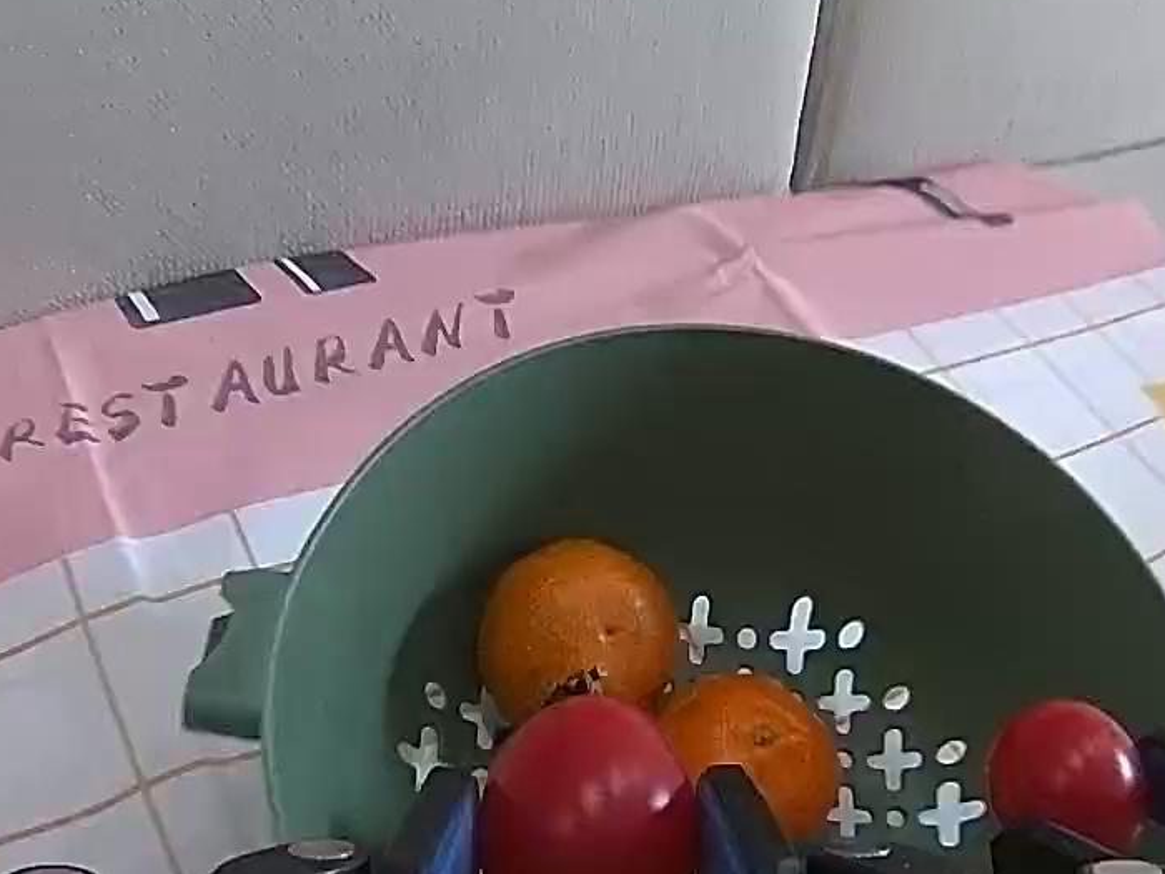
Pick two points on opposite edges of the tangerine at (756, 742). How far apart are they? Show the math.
Real size ≈ 4.3 cm
Endpoints: (676, 692), (834, 791)
Size in pixels = √((834 - 676)² + (791 - 692)²) = 186 px
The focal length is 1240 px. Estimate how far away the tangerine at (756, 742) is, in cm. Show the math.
Distance = focal length × real size / size in pixels = 1240 × 4.3 / 186 = 28.7 cm
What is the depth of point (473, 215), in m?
0.456
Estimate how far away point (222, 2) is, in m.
0.365
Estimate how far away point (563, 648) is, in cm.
27.7
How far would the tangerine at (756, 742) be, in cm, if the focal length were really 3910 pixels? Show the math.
Distance = focal length × real size / size in pixels = 3910 × 4.3 / 186 = 90.4 cm
